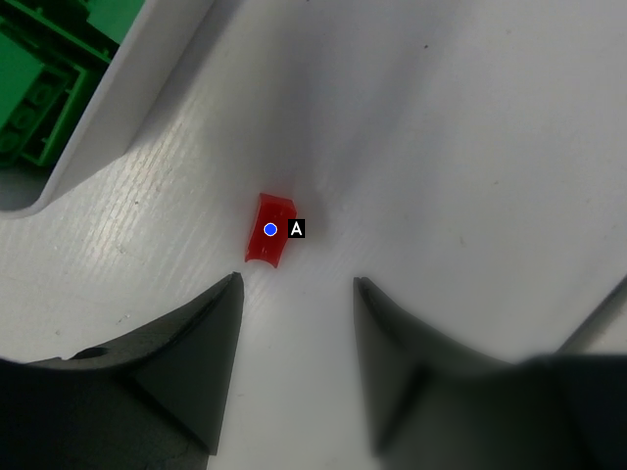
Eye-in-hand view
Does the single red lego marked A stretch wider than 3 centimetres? no
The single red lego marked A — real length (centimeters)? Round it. 3 centimetres
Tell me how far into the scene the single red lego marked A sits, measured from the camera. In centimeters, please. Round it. 17 centimetres
